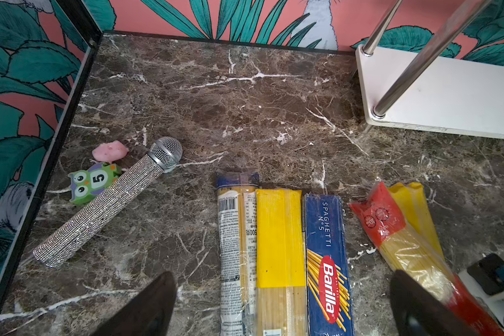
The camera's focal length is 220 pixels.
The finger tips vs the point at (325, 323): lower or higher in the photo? The finger tips are higher in the photo.
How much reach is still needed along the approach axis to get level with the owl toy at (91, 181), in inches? Around 9.6 inches forward.
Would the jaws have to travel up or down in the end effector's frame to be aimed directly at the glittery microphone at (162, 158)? Move down.
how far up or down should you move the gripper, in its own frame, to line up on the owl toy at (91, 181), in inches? It's 4.1 inches down in the gripper's frame.
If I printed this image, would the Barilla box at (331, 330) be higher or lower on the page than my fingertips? The Barilla box at (331, 330) is lower in the image.
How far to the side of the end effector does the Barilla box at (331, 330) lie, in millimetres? Around 73 millimetres right.
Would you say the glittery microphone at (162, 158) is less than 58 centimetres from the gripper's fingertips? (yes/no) Yes
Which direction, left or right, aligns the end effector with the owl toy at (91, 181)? left
